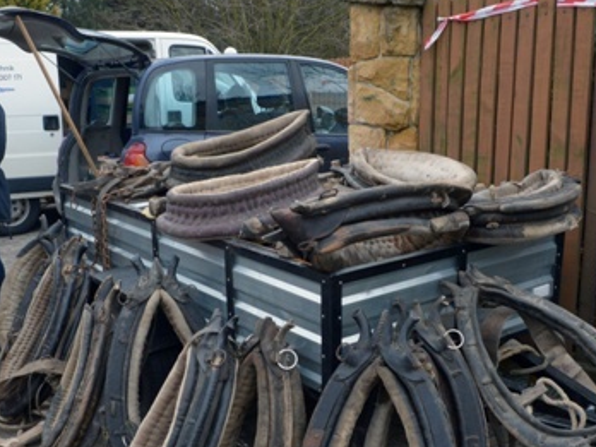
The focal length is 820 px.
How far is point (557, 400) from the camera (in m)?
3.152
